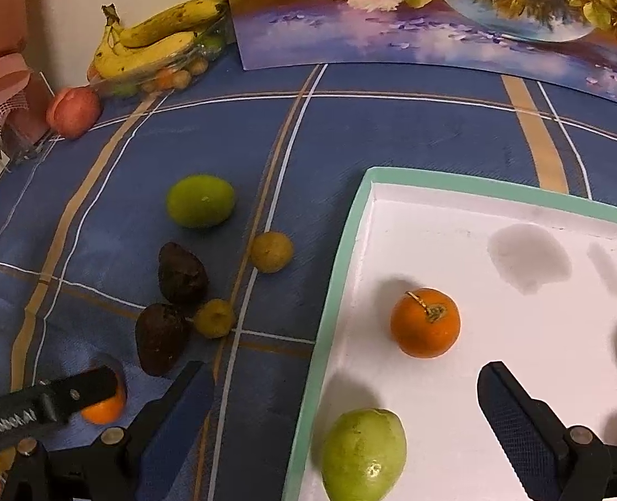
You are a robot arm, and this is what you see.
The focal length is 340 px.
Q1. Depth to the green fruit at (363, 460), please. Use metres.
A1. 0.119 metres

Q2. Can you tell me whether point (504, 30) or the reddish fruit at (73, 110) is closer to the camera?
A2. point (504, 30)

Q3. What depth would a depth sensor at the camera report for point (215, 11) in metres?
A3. 0.309 metres

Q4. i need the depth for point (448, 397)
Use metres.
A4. 0.153 metres

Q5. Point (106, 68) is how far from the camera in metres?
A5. 0.347 metres

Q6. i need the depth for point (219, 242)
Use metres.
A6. 0.234 metres

